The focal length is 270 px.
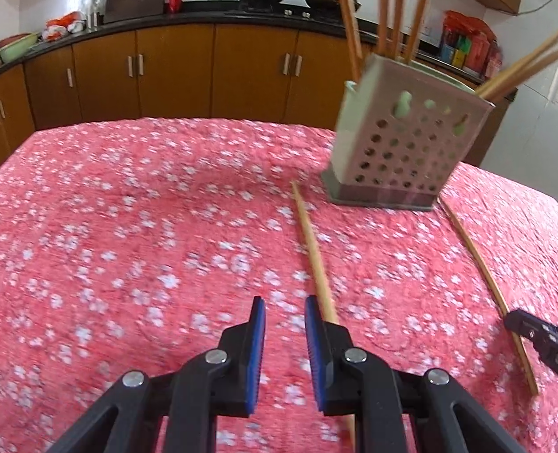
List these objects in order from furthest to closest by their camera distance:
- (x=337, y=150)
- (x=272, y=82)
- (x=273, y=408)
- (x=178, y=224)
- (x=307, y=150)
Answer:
(x=272, y=82) > (x=307, y=150) > (x=337, y=150) > (x=178, y=224) > (x=273, y=408)

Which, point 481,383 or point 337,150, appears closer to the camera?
point 481,383

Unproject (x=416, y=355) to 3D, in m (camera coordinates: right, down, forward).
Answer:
(0.093, 0.087, 0.152)

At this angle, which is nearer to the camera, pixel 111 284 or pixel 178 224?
pixel 111 284

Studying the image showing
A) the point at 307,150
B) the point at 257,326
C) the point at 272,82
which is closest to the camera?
the point at 257,326

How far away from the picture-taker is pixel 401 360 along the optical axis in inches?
5.89

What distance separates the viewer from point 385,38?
0.465 feet

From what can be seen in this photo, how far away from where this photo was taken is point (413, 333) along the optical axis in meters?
0.165

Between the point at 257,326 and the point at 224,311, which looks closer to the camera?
the point at 257,326

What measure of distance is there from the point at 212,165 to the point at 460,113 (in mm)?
244

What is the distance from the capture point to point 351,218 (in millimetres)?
243

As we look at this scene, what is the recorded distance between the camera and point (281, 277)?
18.7cm

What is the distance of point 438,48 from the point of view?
57.26 inches

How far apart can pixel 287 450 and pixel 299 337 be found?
0.070m

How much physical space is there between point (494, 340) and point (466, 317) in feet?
0.123

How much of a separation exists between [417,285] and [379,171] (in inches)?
4.15

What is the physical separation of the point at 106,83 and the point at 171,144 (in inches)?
48.09

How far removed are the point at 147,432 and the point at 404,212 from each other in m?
0.279

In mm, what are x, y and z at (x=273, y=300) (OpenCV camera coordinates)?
(-4, 48, 173)

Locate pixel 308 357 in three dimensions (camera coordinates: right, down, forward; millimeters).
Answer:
(17, 77, 147)

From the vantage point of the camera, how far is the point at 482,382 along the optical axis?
13.6 centimetres

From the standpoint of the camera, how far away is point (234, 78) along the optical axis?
1156mm

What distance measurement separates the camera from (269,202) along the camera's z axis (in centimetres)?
24.3
